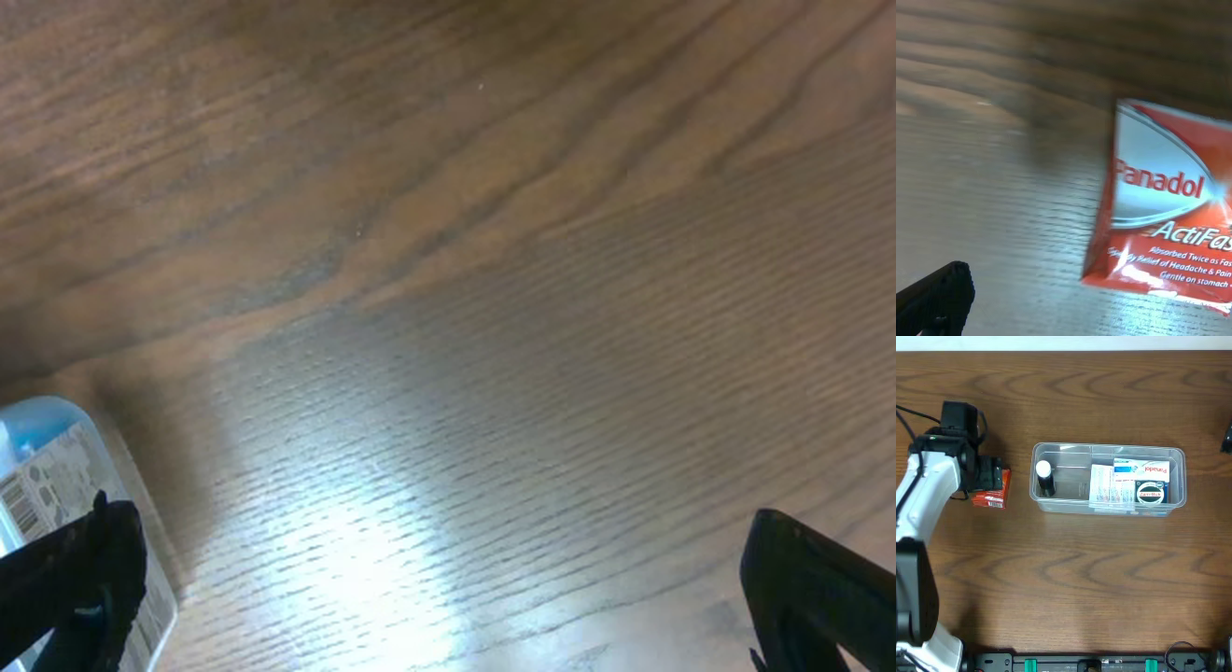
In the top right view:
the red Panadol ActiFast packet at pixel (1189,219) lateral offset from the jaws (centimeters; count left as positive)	-4
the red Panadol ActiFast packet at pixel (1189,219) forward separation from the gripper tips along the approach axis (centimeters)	3
